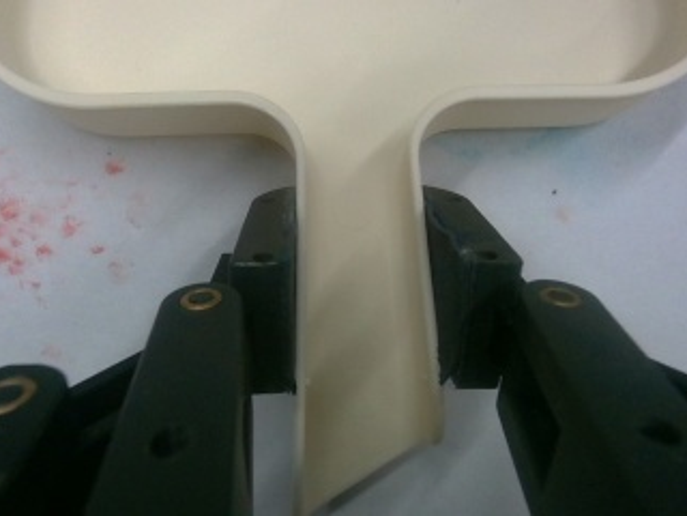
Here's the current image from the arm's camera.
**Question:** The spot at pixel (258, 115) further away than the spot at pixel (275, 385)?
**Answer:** yes

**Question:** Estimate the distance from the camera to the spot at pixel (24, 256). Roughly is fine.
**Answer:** ~4 inches

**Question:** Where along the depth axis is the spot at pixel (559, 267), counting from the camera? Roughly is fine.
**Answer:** ~5 inches

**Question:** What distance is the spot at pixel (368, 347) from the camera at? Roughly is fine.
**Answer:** ~4 inches

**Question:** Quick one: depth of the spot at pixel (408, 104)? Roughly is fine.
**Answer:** ~4 inches

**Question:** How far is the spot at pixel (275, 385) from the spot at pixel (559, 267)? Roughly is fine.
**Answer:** ~3 inches

